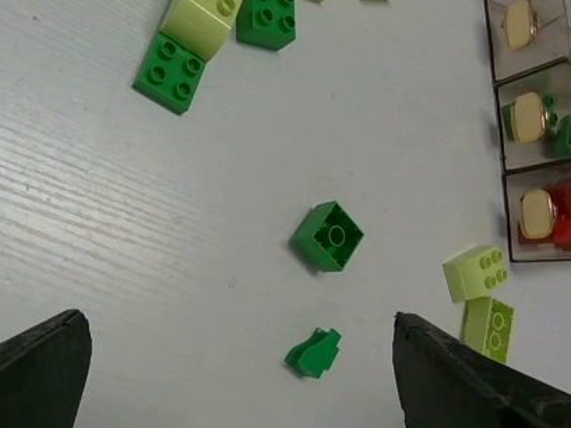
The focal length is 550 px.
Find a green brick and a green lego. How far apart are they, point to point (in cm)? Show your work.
Green brick: pixel (172, 70), depth ≈ 29.9 cm
Green lego: pixel (264, 24), depth ≈ 32.2 cm
Offset in the image plane ≈ 6.2 cm
Depth offset = 32.2 − 29.9 = 2.3 cm
Total distance = √(offset in the image plane² + depth offset²) = √(6.2² + 2.3²) = 6.6 cm
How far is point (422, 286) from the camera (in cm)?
41.2
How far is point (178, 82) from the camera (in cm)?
29.8
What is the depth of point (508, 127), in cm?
46.5
